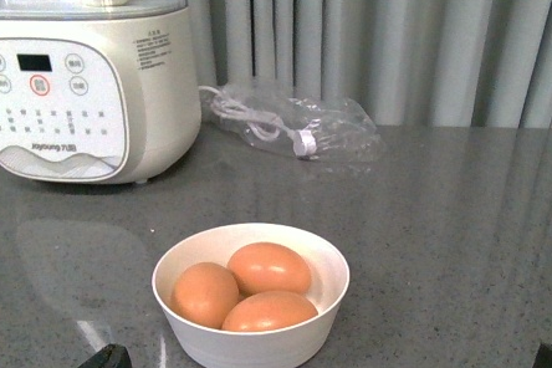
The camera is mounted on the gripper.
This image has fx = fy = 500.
Q1. How long is the egg near (269,310)?
(A) 0.049 meters
(B) 0.087 meters
A1. A

Q2. Does the plastic bag near (276,122) or the white appliance near (80,60) sit farther from the camera?
(A) the white appliance
(B) the plastic bag
A2. B

